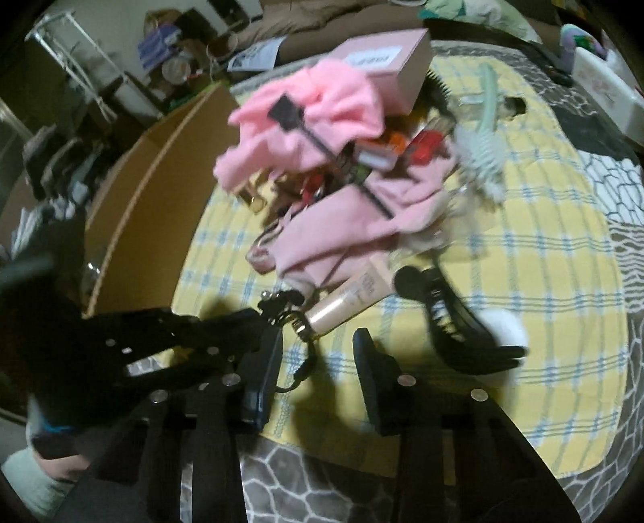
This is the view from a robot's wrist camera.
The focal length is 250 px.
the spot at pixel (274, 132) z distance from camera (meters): 0.165
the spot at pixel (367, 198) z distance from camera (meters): 0.157
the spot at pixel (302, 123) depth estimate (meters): 0.162
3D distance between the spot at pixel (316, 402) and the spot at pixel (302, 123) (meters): 0.197
